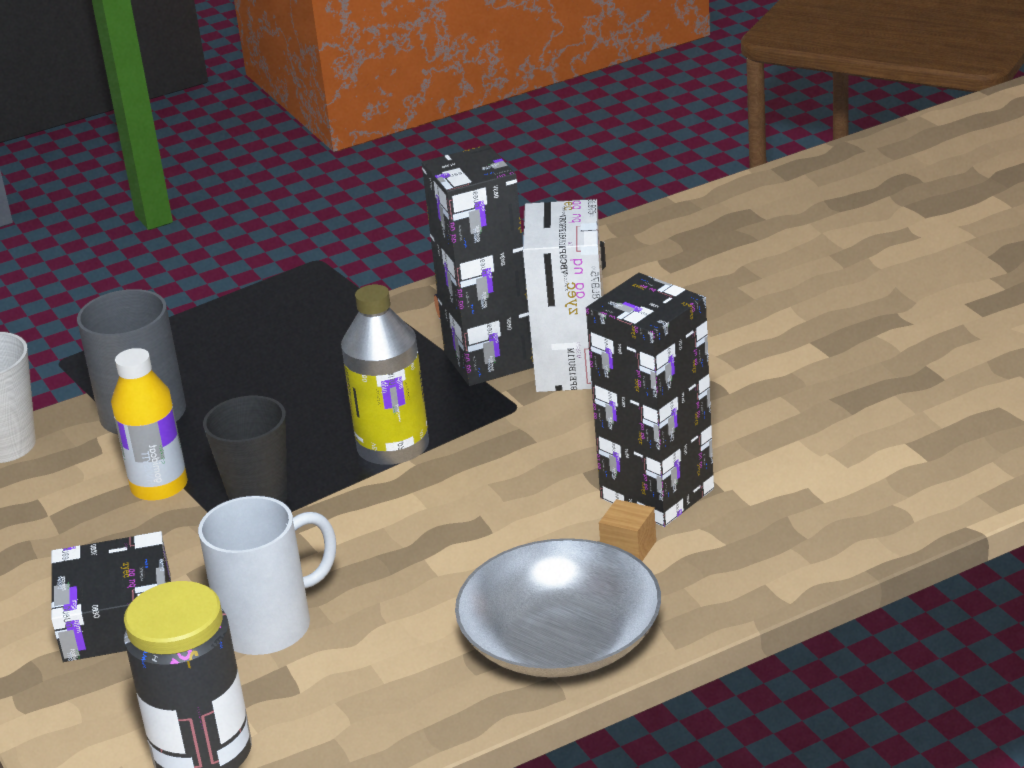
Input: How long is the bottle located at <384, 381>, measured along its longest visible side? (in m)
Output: 0.17m
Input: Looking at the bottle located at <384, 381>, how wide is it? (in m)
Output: 0.07m
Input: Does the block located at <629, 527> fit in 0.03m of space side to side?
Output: no
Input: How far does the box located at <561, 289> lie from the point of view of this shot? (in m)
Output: 2.01m
